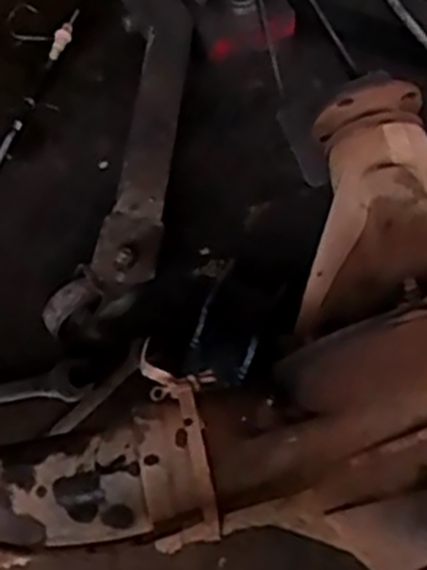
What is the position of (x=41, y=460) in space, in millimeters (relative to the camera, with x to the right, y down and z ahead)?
(-115, 116, 555)

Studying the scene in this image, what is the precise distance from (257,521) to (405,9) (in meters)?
0.608

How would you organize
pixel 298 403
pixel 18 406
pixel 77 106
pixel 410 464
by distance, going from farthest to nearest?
pixel 77 106
pixel 18 406
pixel 298 403
pixel 410 464

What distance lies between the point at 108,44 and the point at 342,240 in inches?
19.12

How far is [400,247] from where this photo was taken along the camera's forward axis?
57.7 cm

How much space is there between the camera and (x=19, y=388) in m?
0.774

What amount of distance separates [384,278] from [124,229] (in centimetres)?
28.9

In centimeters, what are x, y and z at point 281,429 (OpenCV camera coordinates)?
(4.3, 9.2, 54.2)

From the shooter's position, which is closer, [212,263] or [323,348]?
[323,348]

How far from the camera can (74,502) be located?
0.546m

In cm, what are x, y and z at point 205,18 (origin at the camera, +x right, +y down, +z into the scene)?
(-0.9, -31.6, 93.7)

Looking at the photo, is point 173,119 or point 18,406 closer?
point 18,406

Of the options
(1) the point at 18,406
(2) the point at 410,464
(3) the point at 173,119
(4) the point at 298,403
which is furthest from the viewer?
(3) the point at 173,119

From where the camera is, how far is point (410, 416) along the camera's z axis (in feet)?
1.629

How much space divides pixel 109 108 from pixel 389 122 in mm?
398

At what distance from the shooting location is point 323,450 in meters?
0.527

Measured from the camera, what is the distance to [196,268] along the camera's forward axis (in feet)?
2.759

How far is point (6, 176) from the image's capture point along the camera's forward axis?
0.894 metres

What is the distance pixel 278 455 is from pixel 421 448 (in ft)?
0.320

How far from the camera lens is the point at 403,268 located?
0.574 metres

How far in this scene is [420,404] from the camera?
0.494 meters

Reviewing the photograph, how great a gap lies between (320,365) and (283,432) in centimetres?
5.0

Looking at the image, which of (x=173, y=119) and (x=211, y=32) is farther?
(x=211, y=32)
